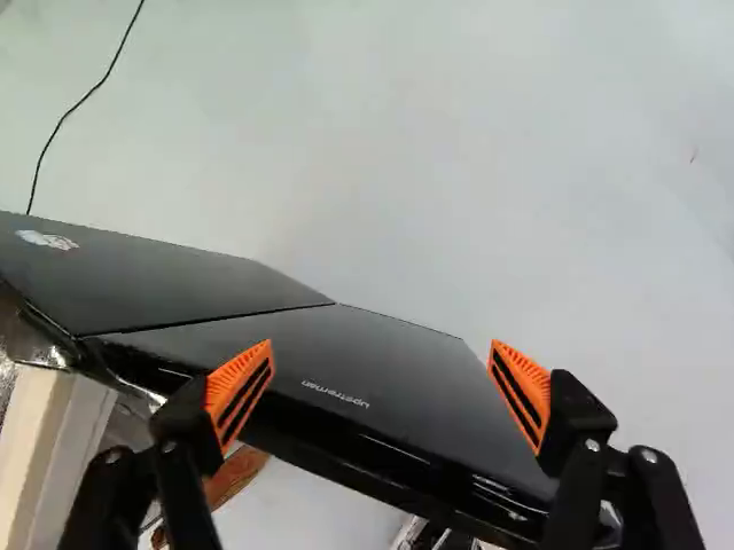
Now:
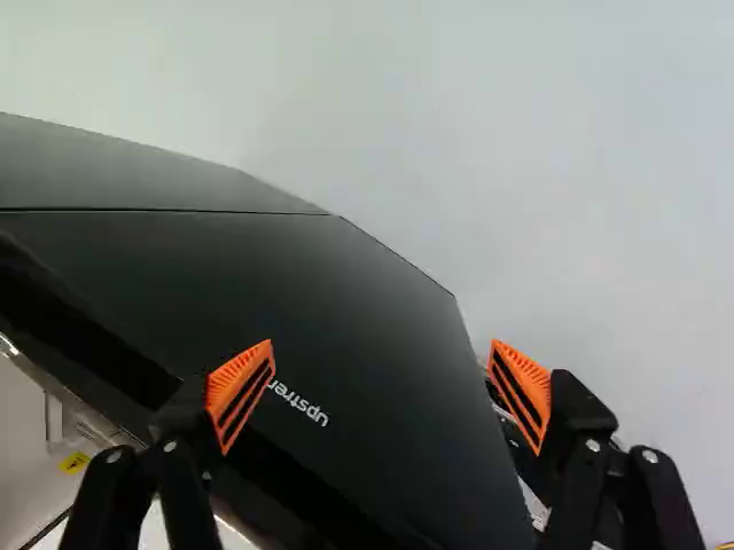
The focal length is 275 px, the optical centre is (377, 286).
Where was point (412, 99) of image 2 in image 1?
[404, 216]
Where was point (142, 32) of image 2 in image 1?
[194, 154]
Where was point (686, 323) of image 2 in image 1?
[657, 410]
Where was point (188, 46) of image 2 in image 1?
[230, 167]
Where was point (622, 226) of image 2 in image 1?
[583, 320]
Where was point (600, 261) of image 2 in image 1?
[569, 351]
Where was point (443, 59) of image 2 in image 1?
[428, 189]
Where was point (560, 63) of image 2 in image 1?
[517, 196]
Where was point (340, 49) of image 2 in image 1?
[349, 179]
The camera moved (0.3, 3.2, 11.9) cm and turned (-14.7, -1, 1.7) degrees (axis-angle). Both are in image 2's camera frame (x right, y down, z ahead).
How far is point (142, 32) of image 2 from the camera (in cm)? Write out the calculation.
Same point in image 1: (194, 154)
Lens distortion: too large to triangulate
Estimated depth: about 87.0 cm
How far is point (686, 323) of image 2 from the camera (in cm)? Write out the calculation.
Same point in image 1: (657, 410)
Lens distortion: too large to triangulate
Estimated depth: about 78.6 cm
